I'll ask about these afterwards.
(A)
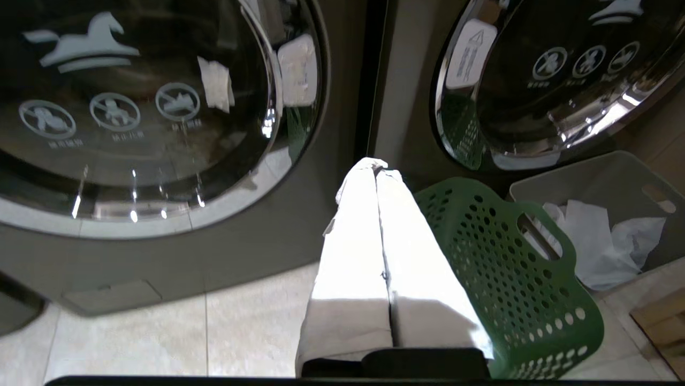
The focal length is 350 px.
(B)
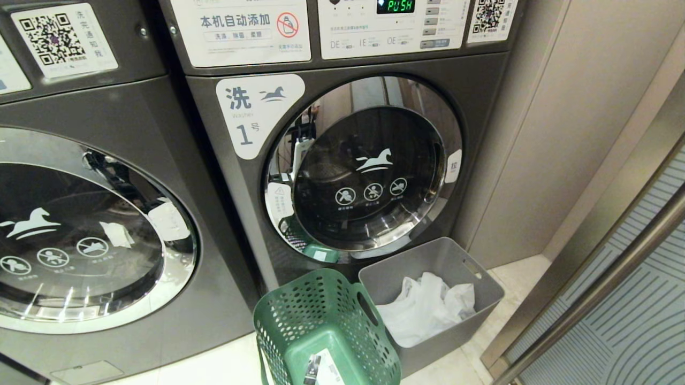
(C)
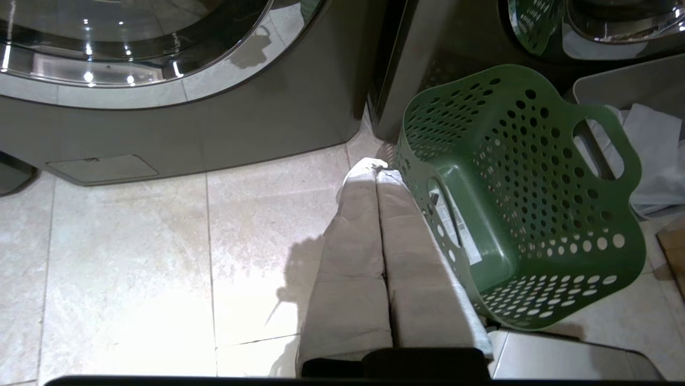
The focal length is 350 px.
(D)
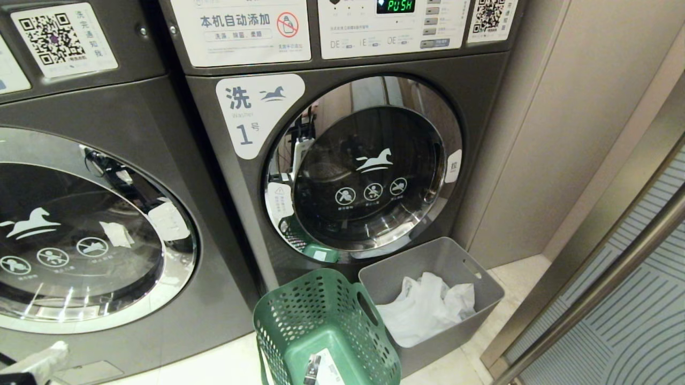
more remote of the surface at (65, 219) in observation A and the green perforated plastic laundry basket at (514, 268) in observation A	the green perforated plastic laundry basket at (514, 268) in observation A
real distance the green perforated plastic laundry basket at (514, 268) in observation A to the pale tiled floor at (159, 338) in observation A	77.3 cm
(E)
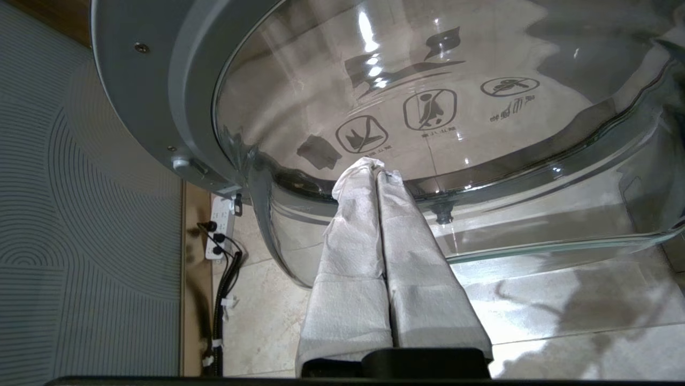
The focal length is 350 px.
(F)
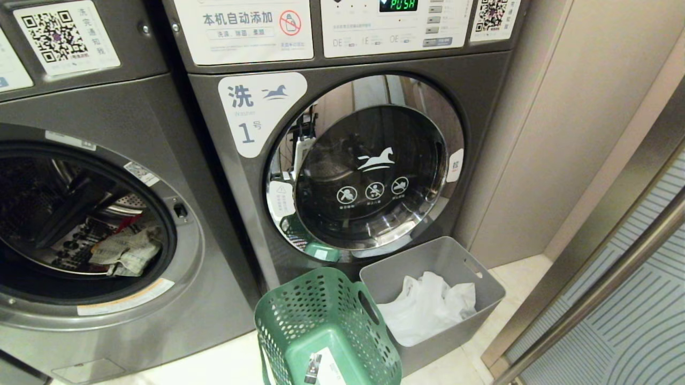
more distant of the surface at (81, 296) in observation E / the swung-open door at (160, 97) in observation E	the surface at (81, 296) in observation E
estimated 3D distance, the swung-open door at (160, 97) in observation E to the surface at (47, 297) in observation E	96.1 cm
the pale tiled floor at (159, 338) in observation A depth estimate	77.4 cm
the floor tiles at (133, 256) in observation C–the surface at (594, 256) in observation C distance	84.6 cm
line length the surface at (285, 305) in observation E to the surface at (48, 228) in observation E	68.7 cm
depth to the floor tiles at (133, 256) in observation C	71.9 cm
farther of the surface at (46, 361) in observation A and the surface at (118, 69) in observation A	the surface at (46, 361) in observation A
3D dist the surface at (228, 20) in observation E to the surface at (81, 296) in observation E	108.4 cm
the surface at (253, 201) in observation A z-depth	61.9 cm
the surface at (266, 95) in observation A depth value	45.2 cm
